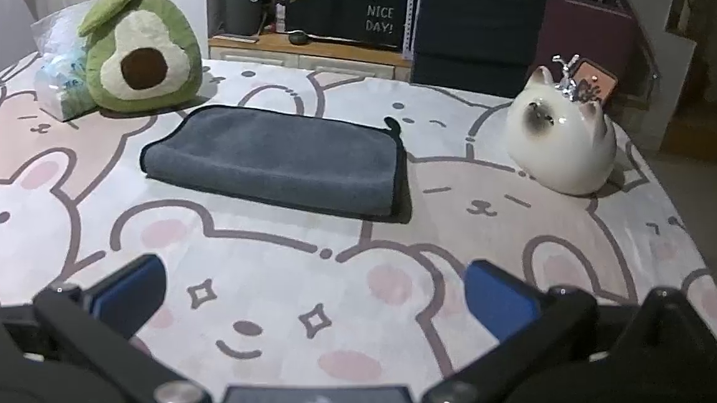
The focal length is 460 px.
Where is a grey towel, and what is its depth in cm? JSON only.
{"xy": [325, 165], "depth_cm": 54.1}
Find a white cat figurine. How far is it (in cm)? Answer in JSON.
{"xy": [557, 137], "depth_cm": 51.0}
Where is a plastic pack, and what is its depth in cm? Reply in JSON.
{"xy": [59, 84], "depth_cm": 60.3}
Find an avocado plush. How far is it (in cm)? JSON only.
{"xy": [142, 53], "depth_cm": 62.1}
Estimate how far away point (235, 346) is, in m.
0.343
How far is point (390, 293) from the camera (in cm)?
39.9
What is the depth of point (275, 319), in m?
0.369
